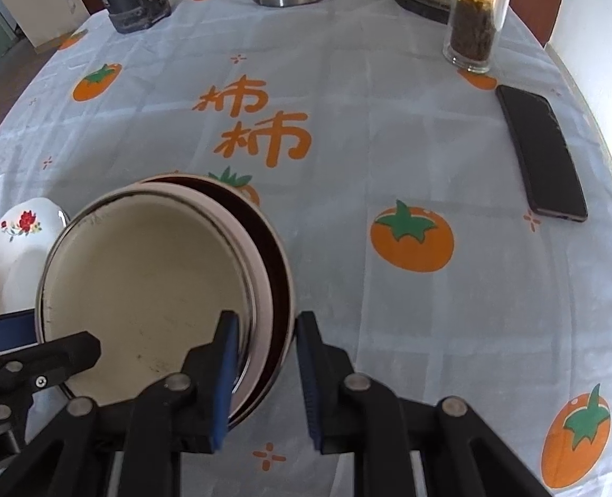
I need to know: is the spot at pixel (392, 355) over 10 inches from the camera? No
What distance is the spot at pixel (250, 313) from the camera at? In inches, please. ~4.6 inches
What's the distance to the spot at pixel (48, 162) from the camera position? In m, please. ~0.305 metres
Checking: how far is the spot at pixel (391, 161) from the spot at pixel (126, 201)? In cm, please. ~20.4 centimetres
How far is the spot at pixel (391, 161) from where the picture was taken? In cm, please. ~25.7 centimetres
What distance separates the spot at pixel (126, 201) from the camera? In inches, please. ~5.3 inches
